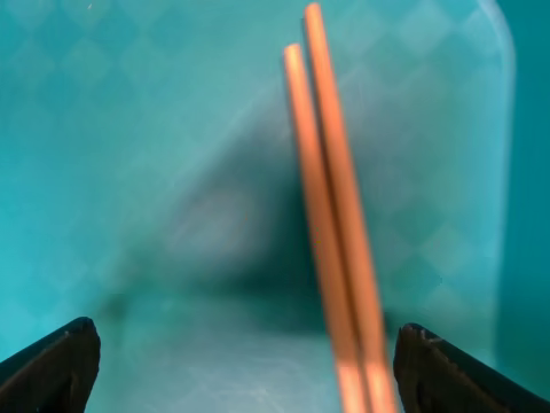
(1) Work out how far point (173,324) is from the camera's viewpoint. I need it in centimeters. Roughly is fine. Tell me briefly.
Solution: I'd estimate 11 centimeters.
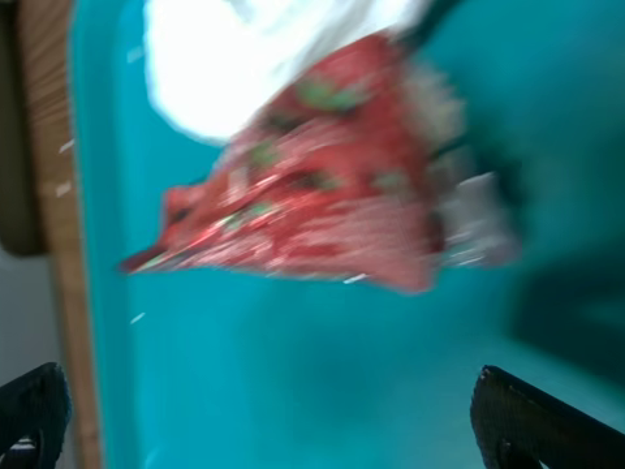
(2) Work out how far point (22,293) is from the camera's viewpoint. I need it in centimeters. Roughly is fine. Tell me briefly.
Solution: I'd estimate 24 centimeters.
